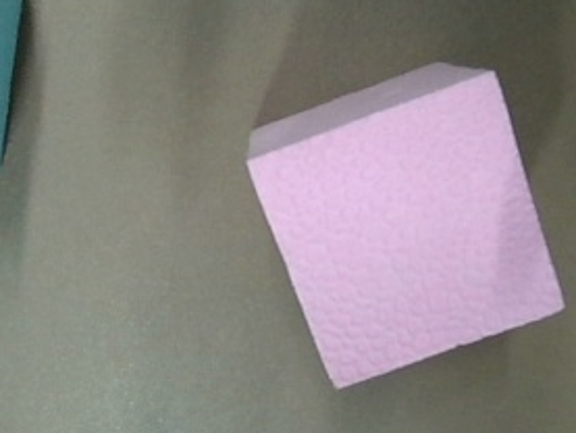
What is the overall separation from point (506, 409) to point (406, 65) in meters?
0.12

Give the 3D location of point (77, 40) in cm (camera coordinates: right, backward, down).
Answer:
(-6.2, -23.9, -5.2)

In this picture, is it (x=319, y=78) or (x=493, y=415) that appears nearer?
(x=319, y=78)

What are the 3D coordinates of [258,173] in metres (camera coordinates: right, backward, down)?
(-0.007, -0.184, -0.010)

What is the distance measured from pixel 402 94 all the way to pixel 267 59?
56 millimetres

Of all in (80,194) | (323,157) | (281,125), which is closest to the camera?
(323,157)

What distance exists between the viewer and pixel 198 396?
26.3cm

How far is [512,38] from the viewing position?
23.8 centimetres

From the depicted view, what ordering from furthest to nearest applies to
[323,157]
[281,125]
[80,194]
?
[80,194], [281,125], [323,157]

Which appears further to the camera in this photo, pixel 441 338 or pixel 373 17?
pixel 373 17

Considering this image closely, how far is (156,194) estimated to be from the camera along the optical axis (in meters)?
0.25

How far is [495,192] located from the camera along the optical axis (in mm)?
184

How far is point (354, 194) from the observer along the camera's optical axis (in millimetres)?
184

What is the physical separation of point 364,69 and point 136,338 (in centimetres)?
11.1

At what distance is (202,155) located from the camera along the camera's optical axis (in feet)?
0.81

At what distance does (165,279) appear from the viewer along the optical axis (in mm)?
255

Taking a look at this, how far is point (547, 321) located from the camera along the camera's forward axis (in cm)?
25.7

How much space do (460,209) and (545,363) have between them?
10.0 cm

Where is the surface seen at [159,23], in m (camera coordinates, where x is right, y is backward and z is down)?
(-0.038, -0.238, -0.057)

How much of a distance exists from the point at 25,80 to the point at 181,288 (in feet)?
0.26

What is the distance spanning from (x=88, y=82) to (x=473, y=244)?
0.12m

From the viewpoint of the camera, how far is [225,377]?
26.1cm
